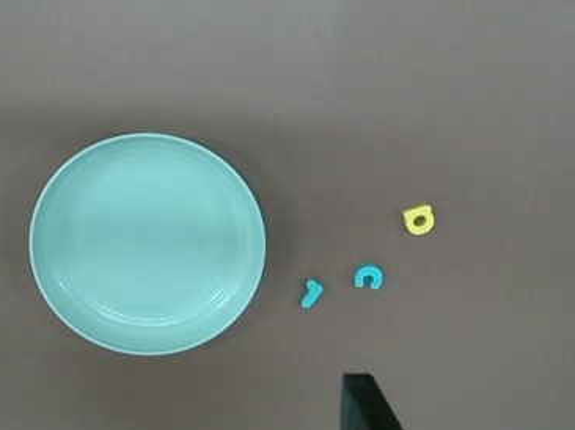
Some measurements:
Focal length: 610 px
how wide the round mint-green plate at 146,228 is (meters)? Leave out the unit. 0.20
